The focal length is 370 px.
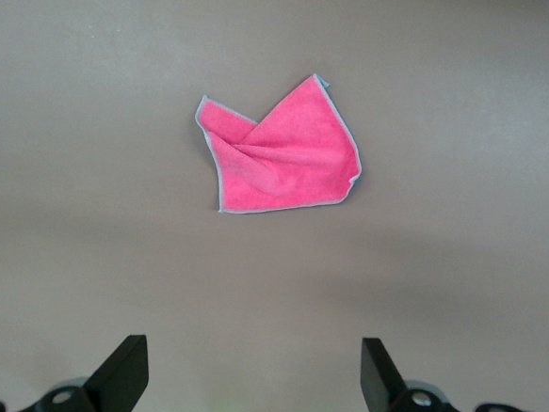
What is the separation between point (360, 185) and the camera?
0.57m

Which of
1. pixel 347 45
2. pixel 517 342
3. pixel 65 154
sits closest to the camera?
pixel 347 45

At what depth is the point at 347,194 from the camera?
57.4 cm

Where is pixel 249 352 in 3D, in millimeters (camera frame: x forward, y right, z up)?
(638, -45, -258)

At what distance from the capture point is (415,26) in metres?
0.52

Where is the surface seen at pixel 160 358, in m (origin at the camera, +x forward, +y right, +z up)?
(0.646, -0.203, -0.273)

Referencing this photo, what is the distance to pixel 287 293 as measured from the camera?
2.010ft

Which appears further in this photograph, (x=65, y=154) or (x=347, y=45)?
(x=65, y=154)

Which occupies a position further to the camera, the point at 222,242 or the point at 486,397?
the point at 486,397

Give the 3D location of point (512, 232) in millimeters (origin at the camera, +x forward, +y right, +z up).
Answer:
(580, 388, -44)

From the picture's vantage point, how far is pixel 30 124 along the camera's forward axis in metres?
0.57

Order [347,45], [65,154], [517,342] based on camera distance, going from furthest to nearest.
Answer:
[517,342] > [65,154] > [347,45]

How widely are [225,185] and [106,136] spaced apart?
7.78 inches

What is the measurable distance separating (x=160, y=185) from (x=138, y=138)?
79 mm

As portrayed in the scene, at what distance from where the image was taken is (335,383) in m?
0.65

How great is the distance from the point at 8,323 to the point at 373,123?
2.318 feet

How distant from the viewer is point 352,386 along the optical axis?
25.46 inches

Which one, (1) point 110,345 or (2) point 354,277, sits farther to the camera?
(1) point 110,345

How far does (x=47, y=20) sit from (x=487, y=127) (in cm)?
67.1

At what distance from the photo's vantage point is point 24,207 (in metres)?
0.59

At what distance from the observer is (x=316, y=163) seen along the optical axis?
1.855ft

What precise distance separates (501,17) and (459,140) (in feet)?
0.59

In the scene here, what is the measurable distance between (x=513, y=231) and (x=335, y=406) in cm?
43.6
